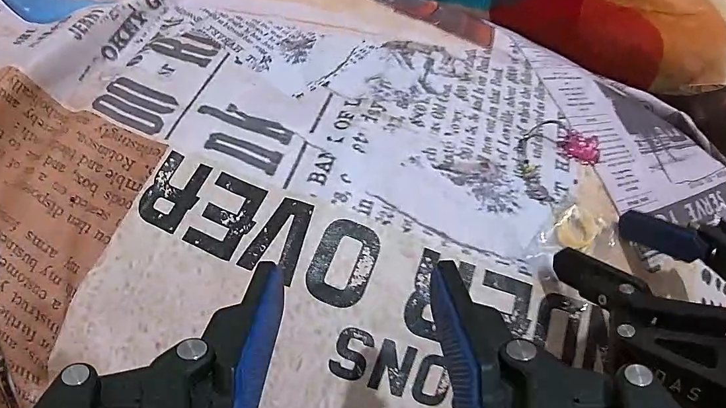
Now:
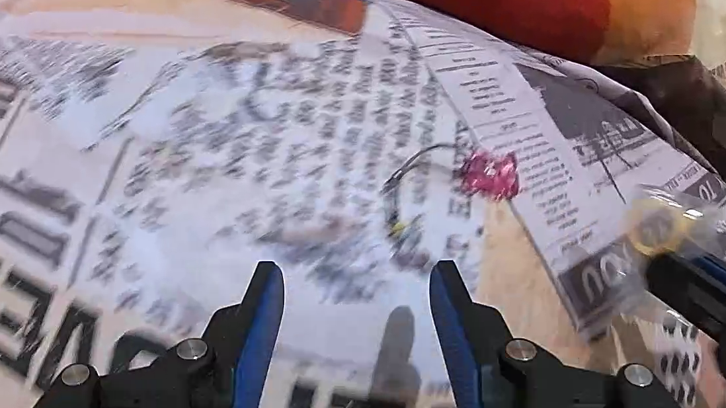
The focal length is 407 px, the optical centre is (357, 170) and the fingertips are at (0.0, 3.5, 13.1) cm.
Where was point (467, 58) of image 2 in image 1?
[561, 72]
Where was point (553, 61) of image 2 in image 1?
[619, 86]
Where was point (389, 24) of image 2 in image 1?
[509, 43]
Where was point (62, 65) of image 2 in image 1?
[261, 36]
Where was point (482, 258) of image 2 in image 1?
[577, 199]
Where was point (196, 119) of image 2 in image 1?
[385, 86]
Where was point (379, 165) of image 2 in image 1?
[511, 131]
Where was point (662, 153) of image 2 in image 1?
[700, 156]
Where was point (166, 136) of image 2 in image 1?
[363, 95]
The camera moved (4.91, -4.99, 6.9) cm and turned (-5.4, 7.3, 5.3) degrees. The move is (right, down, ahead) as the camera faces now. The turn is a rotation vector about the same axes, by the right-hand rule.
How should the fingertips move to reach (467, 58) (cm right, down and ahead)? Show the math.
In image 1: (561, 72)
Lens distortion: too large to triangulate
Depth ≈ 20.4 cm
Right of the camera ≈ 5.8 cm
Down from the camera ≈ -5.9 cm
Offset = (right, down, depth) − fingertips = (5.8, -5.9, 20.4) − (0.0, 3.5, 13.1) = (5.8, -9.4, 7.3) cm
Would the fingertips close on that exact spot? no
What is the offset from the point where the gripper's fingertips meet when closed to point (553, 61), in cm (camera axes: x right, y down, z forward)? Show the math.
In image 1: (619, 86)
Lens distortion: too large to triangulate
Depth ≈ 26.8 cm
Right of the camera ≈ 14.4 cm
Down from the camera ≈ -8.0 cm
Offset = (right, down, depth) − fingertips = (14.4, -8.0, 26.8) − (0.0, 3.5, 13.1) = (14.4, -11.5, 13.7) cm
Would the fingertips close on that exact spot? no
